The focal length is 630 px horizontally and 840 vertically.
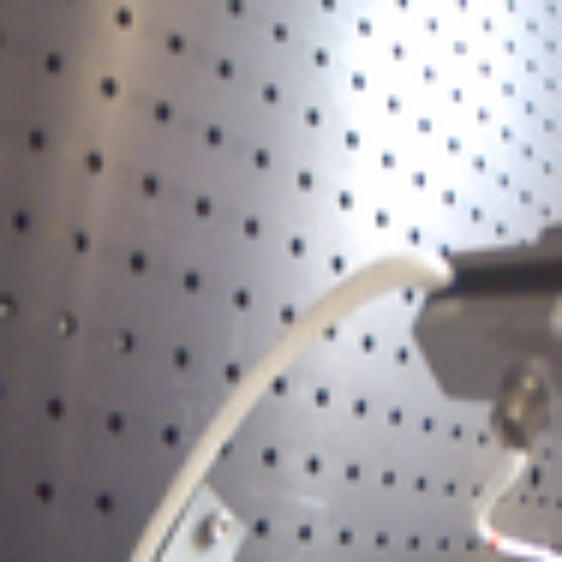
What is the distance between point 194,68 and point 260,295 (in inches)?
3.20

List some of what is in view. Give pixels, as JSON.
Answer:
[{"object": "cable", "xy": [224, 421]}]

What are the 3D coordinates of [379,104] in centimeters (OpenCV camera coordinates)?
(5.2, -7.1, 32.7)

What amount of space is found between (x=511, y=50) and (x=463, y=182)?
0.327ft

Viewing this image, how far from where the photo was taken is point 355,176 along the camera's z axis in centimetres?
31.5

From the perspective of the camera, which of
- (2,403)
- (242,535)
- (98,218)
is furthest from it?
(242,535)

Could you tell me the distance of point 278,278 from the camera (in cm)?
28.7

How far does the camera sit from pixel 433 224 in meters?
0.346

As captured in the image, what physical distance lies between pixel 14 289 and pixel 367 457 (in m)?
0.181

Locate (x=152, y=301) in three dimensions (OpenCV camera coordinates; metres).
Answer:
(-0.052, 0.006, 0.253)

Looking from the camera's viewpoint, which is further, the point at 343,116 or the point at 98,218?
the point at 343,116

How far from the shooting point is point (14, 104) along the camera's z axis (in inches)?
8.87

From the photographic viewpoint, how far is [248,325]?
0.277 metres

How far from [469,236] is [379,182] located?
74 millimetres

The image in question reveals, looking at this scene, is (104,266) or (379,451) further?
(379,451)

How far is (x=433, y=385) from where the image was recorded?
339 millimetres

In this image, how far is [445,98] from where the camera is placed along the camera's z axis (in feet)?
1.172

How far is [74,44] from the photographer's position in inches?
9.42
